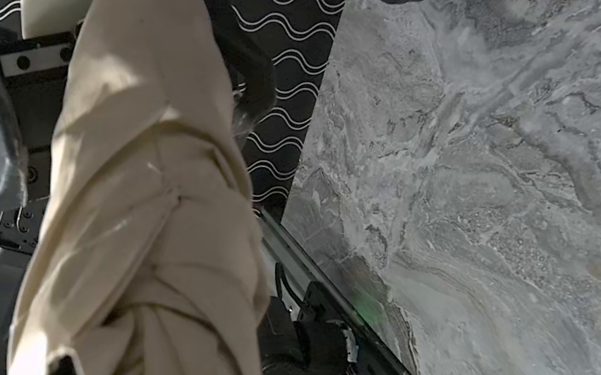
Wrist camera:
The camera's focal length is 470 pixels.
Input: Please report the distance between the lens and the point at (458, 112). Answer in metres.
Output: around 0.516 metres
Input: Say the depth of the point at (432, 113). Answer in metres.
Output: around 0.544 metres
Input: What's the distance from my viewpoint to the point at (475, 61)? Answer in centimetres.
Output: around 50.9 centimetres
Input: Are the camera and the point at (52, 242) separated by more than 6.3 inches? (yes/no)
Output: no
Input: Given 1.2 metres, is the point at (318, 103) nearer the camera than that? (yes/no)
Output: yes
